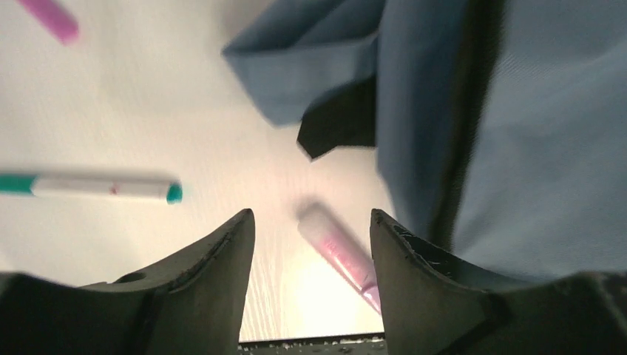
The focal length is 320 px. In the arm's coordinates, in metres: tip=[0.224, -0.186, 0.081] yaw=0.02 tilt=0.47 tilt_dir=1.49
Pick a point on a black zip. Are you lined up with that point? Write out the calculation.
Black zip: pixel (482, 32)
Going straight down, the gripper lands at: (307, 162)
Gap right in the picture ≈ 0.058 m
Gap up in the picture ≈ 0.078 m
Picture right, in the arm's axes = (cos(yaw), sin(yaw)) = (cos(0.02), sin(0.02)) = (1.000, 0.020)
Picture up, in the arm's axes = (-sin(yaw), cos(yaw)) = (-0.020, 1.000)
Move = gap right · picture right + gap up · picture up = 0.058 · (1.000, 0.020) + 0.078 · (-0.020, 1.000) = (0.056, 0.079) m
Target = tip + move = (0.224, -0.186) + (0.056, 0.079) = (0.280, -0.107) m
Distance to move = √(0.056² + 0.079²) = 0.097 m
Lined up (within 0.02 m)? 0.097 ≥ 0.02, so no
